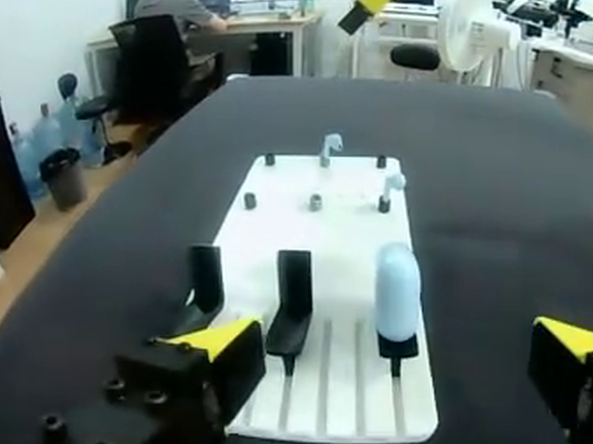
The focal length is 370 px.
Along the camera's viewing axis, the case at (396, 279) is 0.17 metres out.
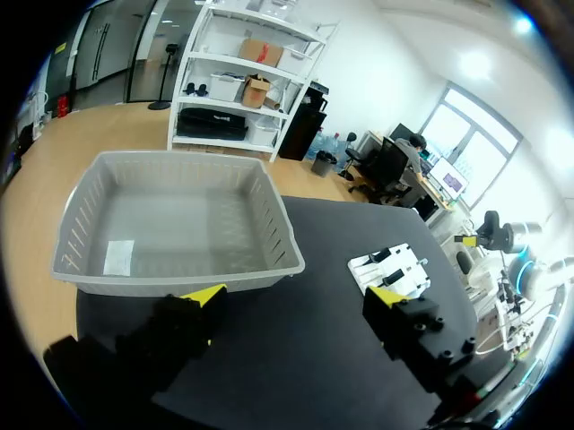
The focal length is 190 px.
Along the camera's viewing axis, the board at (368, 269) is 0.37 metres out.
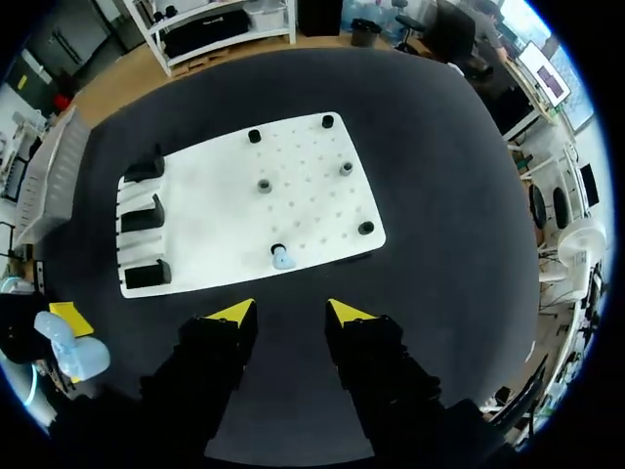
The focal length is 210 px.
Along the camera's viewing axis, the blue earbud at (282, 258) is 0.17 metres out.
